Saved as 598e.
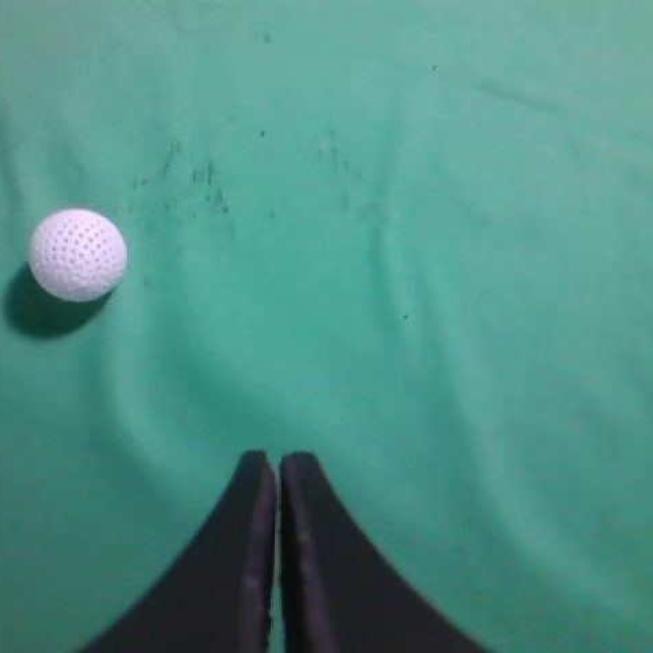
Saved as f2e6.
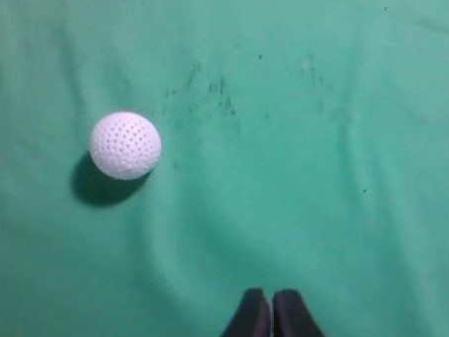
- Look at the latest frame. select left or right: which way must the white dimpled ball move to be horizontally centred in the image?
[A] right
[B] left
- [A]
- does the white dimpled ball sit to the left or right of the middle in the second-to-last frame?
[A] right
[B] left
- [B]
